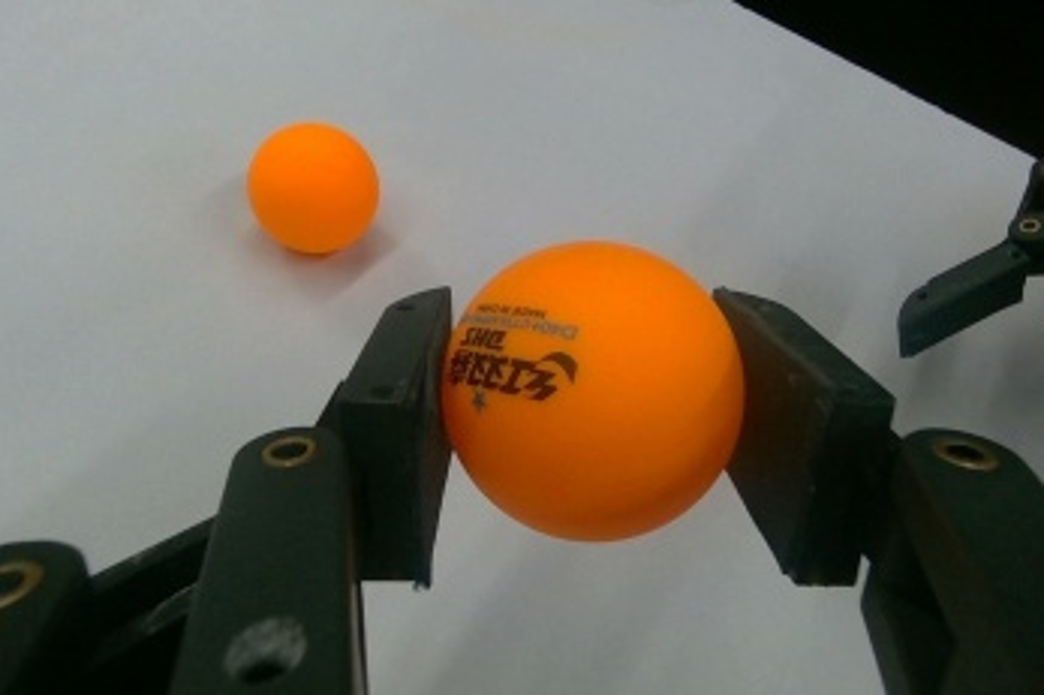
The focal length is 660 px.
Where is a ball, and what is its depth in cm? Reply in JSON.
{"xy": [591, 389], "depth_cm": 8.0}
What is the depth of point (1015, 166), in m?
0.34
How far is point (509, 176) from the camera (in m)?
0.26
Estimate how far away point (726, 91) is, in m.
0.32
